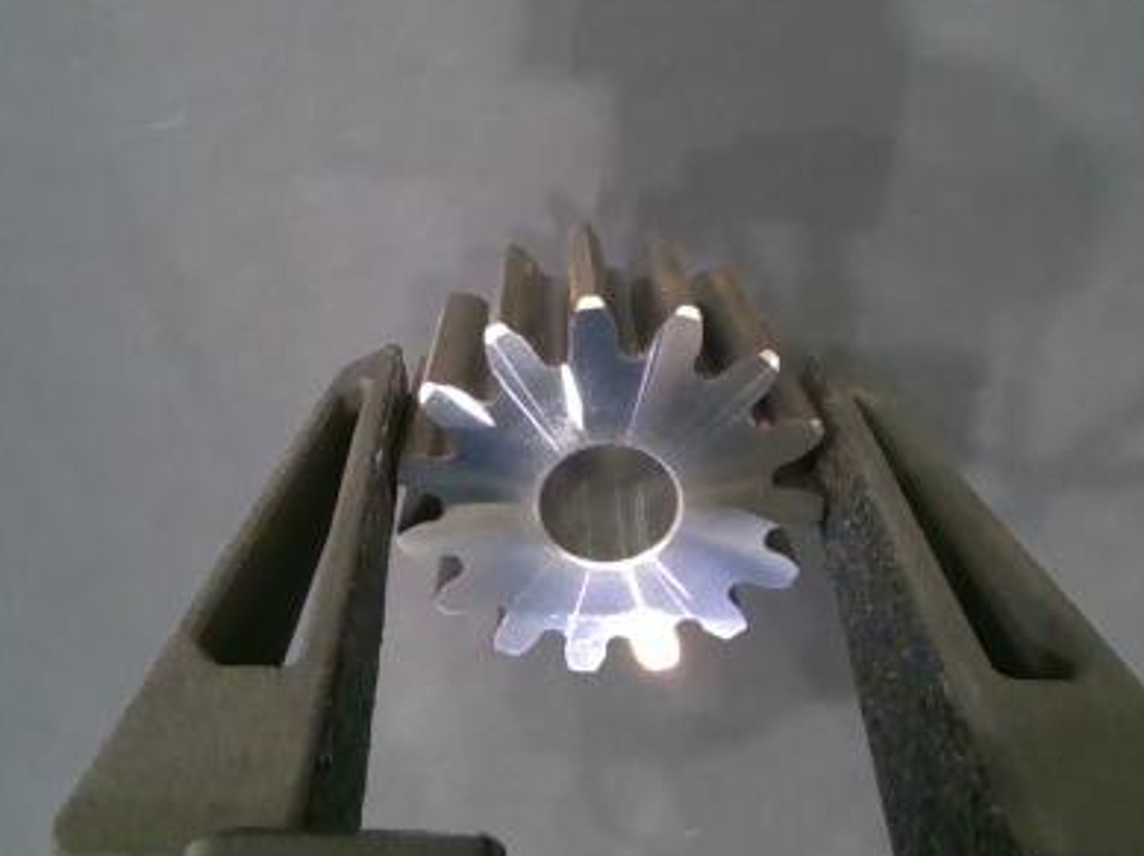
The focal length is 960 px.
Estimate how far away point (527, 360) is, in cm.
10.3
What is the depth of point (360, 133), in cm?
17.8
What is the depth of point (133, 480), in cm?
21.9
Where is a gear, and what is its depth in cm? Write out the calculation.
Location: (601, 486)
Edges: (427, 416), (813, 496)
Span in pixels = sqrt((813 - 427)^2 + (496 - 416)^2) = 394 px
True span ≈ 4.5 cm
Distance = focal length * true span / span in pixels = 960 * 4.5 / 394 = 11.0 cm
